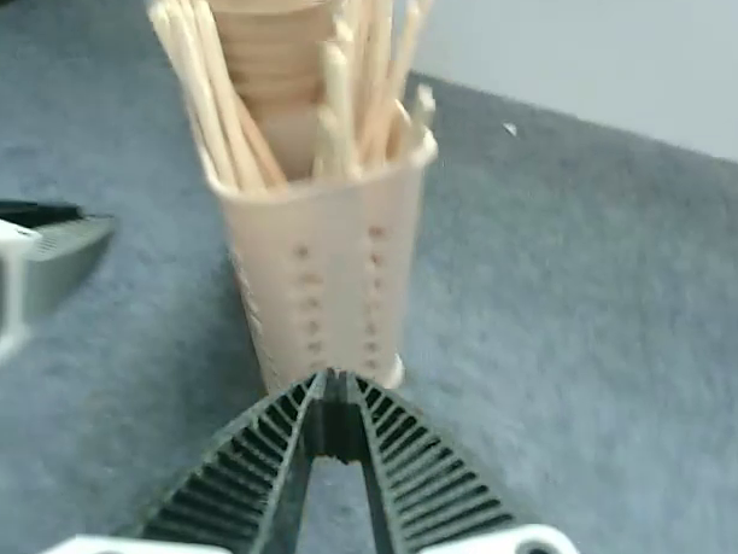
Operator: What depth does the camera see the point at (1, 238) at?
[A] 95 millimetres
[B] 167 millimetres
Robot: B
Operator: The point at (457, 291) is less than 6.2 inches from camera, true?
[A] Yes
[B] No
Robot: B
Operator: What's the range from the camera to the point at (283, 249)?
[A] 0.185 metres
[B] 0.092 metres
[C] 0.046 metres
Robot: A
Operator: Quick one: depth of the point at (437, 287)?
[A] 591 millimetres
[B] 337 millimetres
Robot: B
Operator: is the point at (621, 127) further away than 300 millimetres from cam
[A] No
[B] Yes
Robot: B
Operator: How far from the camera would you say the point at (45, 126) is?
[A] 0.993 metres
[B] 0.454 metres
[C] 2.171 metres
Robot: B
